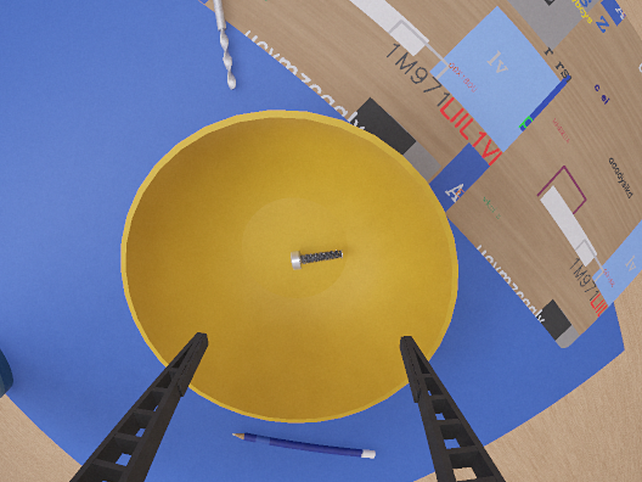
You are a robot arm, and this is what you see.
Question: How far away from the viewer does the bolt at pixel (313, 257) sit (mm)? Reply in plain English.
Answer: The scene depth at the bolt at pixel (313, 257) is 217 millimetres.

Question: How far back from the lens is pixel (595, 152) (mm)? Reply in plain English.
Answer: From where the picture was taken, pixel (595, 152) is about 198 millimetres away.

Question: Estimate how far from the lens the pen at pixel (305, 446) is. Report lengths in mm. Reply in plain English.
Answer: The camera's distance to the pen at pixel (305, 446) comes out to 279 millimetres.

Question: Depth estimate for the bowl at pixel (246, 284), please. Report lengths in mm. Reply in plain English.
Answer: The camera's distance to the bowl at pixel (246, 284) comes out to 230 millimetres.

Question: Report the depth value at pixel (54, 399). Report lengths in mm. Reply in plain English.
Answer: The picture puts pixel (54, 399) at a depth of 289 millimetres.

